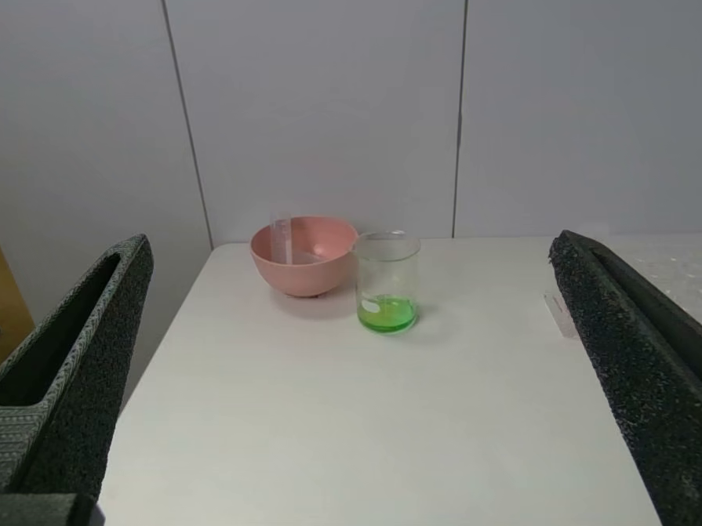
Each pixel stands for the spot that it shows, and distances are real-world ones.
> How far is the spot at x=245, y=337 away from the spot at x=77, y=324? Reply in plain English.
Straight-line distance, the spot at x=245, y=337 to the spot at x=77, y=324: 54.0 cm.
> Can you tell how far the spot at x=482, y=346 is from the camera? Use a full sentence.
Measured from the camera, the spot at x=482, y=346 is 58.9 cm away.
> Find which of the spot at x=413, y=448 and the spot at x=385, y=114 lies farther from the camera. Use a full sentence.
Between the spot at x=413, y=448 and the spot at x=385, y=114, the more distant from the lens is the spot at x=385, y=114.
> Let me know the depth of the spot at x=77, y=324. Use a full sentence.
The picture puts the spot at x=77, y=324 at a depth of 8.9 cm.
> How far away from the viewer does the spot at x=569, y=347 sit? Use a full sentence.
The spot at x=569, y=347 is at a depth of 58.2 cm.
